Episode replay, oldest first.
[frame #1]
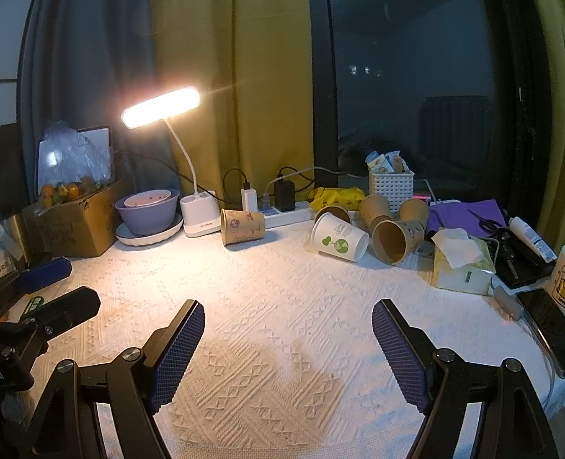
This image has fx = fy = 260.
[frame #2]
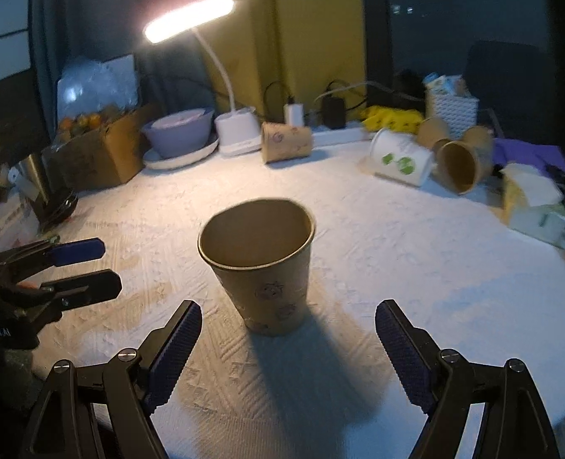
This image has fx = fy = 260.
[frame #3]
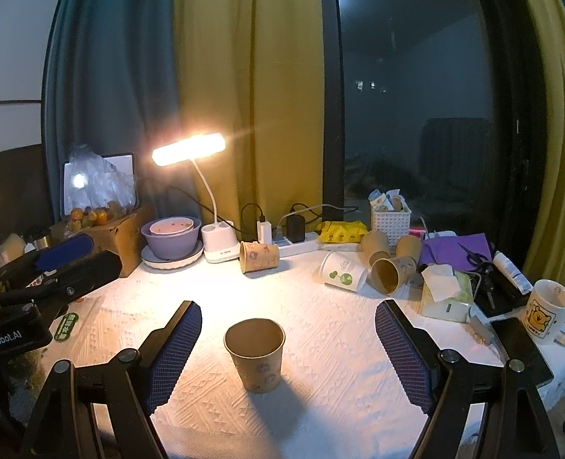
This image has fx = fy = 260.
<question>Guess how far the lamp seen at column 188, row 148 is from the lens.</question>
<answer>485 mm</answer>
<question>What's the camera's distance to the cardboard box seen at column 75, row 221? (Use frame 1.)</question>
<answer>424 mm</answer>
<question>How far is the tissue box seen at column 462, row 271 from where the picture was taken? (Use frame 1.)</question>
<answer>292 mm</answer>
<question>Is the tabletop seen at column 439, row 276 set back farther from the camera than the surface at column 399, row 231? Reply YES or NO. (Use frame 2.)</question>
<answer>NO</answer>
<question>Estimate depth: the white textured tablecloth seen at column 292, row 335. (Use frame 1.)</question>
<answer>286 mm</answer>
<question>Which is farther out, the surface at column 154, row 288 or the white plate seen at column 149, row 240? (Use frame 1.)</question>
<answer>the white plate seen at column 149, row 240</answer>
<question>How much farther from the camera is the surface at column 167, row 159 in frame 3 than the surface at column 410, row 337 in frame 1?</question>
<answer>411 mm</answer>
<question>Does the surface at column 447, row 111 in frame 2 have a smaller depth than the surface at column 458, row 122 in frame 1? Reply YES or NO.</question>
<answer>YES</answer>
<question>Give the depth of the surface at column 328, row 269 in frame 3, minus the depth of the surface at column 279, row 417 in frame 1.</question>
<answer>317 mm</answer>
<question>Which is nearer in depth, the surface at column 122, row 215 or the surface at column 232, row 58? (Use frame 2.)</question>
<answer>the surface at column 122, row 215</answer>
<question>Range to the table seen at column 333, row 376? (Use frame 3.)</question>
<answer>307 mm</answer>
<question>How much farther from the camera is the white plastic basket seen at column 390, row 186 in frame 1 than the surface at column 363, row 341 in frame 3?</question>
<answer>171 mm</answer>
